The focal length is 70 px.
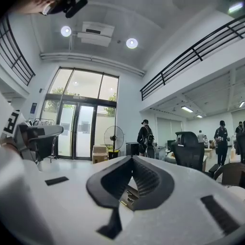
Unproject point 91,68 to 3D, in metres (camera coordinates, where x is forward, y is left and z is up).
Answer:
(3.237, 1.793, 2.925)

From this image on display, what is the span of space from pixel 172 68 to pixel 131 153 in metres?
3.421

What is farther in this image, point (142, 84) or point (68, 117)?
point (142, 84)

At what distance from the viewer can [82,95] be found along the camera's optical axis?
3089 mm

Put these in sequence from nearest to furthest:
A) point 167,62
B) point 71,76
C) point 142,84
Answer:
point 167,62 < point 71,76 < point 142,84

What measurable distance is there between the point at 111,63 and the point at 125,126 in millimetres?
3422

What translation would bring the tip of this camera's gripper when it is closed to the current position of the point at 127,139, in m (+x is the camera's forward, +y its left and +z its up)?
(3.006, -0.207, -0.724)

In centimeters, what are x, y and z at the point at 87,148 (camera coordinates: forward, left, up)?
(283.6, 147.0, -109.2)

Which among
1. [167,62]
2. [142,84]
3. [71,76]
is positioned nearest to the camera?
[167,62]

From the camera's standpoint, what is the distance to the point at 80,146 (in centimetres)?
274.7

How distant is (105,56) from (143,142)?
199.86 inches

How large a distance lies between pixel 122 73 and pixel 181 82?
130.46 inches

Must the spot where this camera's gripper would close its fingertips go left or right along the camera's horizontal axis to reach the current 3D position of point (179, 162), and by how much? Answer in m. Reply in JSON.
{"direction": "right", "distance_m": 0.759}

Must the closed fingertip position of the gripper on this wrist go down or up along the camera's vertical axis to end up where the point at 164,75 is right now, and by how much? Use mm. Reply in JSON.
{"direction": "up", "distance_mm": 1965}

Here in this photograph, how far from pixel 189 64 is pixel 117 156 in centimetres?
394.5

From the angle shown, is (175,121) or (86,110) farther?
(175,121)

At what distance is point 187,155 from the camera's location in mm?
593

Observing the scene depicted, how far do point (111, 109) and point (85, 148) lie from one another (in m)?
2.085

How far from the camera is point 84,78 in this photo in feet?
10.625

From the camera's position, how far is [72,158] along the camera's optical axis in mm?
2502

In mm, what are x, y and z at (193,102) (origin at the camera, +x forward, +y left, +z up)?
(2284, -3230, 926)

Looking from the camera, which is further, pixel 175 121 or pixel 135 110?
pixel 175 121

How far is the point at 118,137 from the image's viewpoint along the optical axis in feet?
8.582

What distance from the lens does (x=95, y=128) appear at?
309.1cm

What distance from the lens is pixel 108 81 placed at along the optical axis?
3.659 meters

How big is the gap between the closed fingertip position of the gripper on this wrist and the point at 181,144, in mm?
867

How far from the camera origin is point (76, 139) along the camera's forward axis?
274.1 centimetres
